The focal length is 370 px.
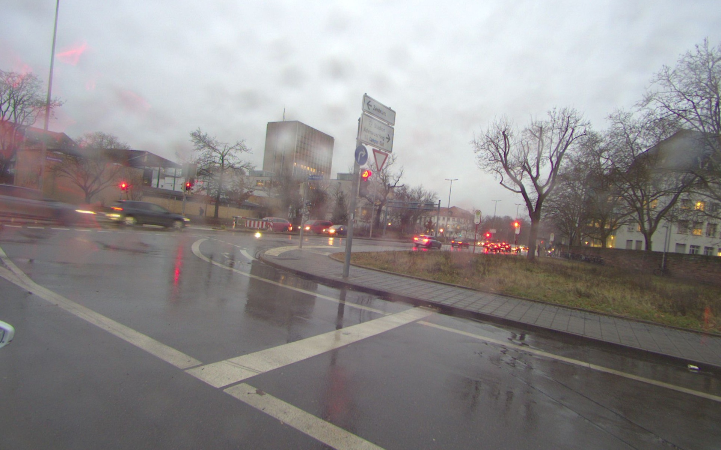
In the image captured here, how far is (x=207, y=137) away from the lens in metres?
52.4

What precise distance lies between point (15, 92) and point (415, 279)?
14.4 metres

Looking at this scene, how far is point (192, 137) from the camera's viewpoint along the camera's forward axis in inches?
1991

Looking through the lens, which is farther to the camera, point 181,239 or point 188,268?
point 181,239

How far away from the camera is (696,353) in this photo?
667cm

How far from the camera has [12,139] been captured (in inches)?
396

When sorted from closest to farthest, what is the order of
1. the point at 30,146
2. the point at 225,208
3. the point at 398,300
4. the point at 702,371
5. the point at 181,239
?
the point at 702,371 → the point at 398,300 → the point at 30,146 → the point at 181,239 → the point at 225,208

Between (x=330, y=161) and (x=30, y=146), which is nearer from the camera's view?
(x=330, y=161)

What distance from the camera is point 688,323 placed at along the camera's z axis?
29.1 feet

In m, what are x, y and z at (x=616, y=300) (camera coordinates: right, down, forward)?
(7.48, 1.85, 10.89)

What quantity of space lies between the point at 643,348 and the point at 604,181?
1770 inches

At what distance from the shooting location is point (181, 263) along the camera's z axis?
1040cm

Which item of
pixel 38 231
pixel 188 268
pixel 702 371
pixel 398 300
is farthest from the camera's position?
pixel 38 231

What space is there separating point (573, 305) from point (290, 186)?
62.8 meters

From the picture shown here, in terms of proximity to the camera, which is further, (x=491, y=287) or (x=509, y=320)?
(x=491, y=287)

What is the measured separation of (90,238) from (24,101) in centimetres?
469

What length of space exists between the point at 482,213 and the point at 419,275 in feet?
66.5

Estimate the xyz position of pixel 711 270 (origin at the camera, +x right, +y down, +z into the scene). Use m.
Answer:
(28.51, 2.83, 30.29)

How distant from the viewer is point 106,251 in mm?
10765

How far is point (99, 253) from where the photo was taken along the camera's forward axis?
405 inches

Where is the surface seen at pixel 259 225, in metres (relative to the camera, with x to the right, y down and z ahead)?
(-8.63, -0.81, 31.12)

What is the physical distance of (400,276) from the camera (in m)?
12.4

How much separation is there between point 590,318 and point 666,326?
1.76 meters
